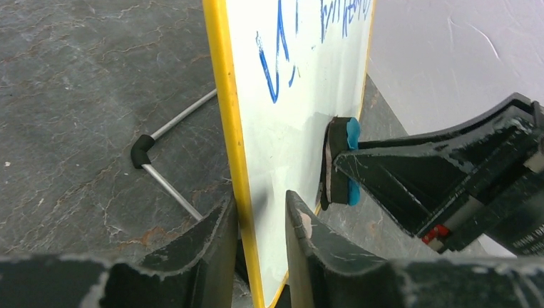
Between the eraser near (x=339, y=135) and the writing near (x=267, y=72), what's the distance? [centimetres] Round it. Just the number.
13
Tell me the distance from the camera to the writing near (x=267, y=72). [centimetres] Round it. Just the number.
12
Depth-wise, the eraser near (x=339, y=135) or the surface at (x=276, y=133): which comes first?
surface at (x=276, y=133)
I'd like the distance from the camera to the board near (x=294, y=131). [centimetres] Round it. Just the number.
17
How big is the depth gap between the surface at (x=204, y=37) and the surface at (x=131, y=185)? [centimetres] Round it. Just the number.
11
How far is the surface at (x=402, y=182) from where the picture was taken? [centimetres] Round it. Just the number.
22
